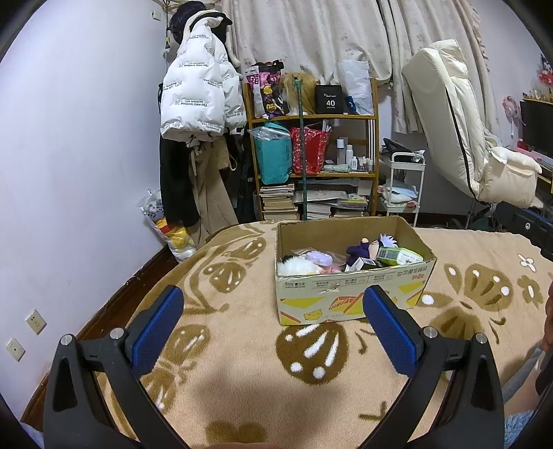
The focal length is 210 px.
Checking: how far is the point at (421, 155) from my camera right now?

81.2 centimetres

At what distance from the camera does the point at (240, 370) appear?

24.7 centimetres

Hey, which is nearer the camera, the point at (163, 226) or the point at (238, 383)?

the point at (238, 383)

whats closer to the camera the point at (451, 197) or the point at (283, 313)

the point at (283, 313)

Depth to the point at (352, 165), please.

113.4 centimetres

